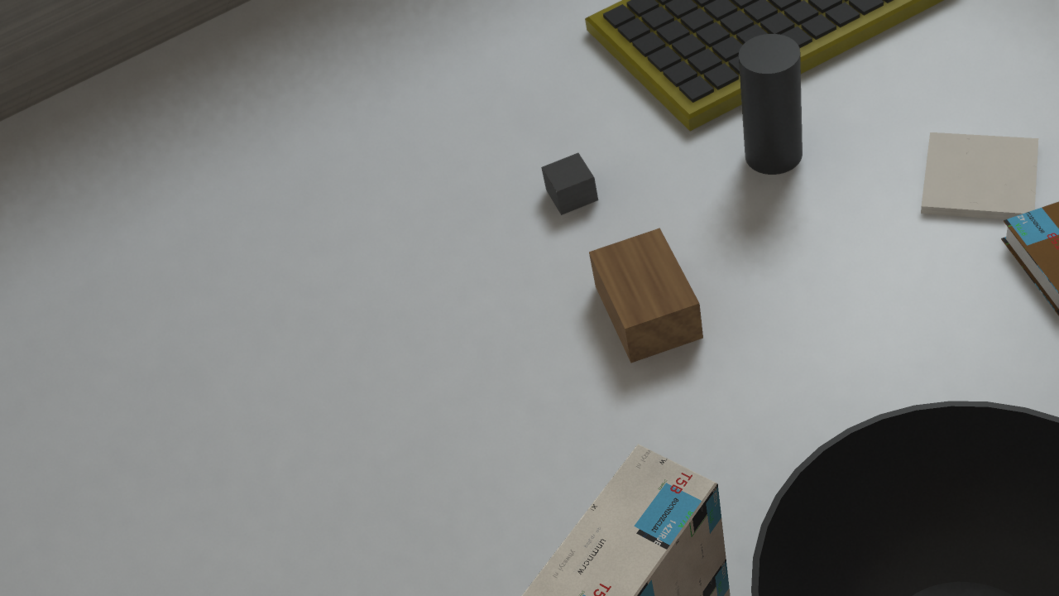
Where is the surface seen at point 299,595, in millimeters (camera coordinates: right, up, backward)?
(-118, -153, -736)

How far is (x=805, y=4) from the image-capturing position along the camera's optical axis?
37.36 inches

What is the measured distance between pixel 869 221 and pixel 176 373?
1.369ft

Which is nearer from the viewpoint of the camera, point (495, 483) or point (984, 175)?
point (495, 483)

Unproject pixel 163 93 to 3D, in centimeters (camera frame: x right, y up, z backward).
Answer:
(-26.1, 14.6, -102.4)

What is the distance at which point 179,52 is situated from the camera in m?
1.05

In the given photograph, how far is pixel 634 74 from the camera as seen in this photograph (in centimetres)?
95.1

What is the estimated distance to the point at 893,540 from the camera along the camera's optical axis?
2.245 feet

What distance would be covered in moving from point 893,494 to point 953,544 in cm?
3.7

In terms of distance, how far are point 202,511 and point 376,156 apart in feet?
0.91

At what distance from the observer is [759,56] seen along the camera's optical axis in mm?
826

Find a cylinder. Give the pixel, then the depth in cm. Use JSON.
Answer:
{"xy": [771, 103], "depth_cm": 83.2}

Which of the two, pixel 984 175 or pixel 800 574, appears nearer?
pixel 800 574

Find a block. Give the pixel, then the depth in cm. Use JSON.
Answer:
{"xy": [646, 295], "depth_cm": 79.0}

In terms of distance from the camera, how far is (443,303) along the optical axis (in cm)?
85.1

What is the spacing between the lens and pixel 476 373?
81.2 centimetres

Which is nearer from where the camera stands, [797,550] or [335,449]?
[797,550]

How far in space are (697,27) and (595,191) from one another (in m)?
0.15

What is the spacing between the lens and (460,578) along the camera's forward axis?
2.386ft
